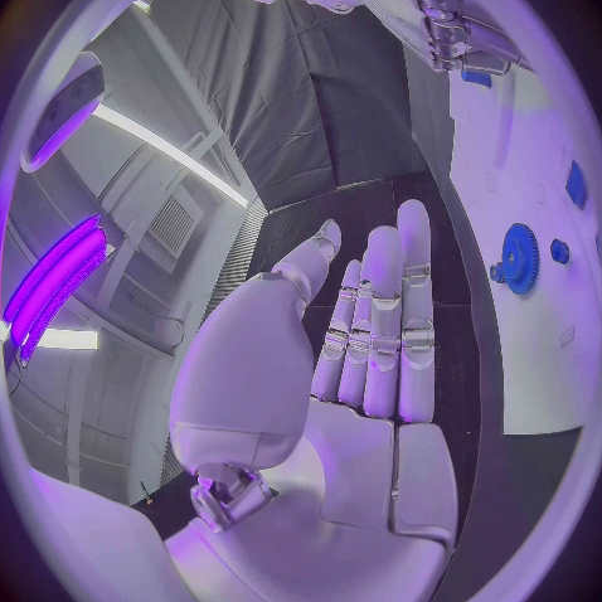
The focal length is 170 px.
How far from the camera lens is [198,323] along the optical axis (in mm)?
1213

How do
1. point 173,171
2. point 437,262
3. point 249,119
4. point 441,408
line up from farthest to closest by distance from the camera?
point 173,171
point 249,119
point 437,262
point 441,408

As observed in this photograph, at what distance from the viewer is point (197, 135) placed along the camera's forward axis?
146.8cm

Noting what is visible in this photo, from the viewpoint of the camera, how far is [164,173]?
3.638 ft

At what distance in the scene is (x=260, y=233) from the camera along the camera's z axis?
1.33m

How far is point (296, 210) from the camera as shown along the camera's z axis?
1.23m

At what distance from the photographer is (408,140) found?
0.76m

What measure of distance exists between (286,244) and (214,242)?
1.05 m

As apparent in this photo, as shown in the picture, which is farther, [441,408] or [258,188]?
[258,188]

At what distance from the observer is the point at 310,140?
36.01 inches

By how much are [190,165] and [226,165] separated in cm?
118.7

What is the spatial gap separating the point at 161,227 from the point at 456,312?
2.14 m

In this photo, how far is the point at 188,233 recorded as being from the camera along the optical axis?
1.48 meters

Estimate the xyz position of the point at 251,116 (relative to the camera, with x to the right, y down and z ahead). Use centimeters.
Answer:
(-33.4, -98.2, 85.4)

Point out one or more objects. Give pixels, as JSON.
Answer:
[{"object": "flat bare palm", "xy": [377, 364]}]

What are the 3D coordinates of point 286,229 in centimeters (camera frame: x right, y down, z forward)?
(-10.5, -40.9, 117.5)

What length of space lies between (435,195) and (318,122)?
79.8 cm

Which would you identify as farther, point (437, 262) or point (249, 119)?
point (249, 119)
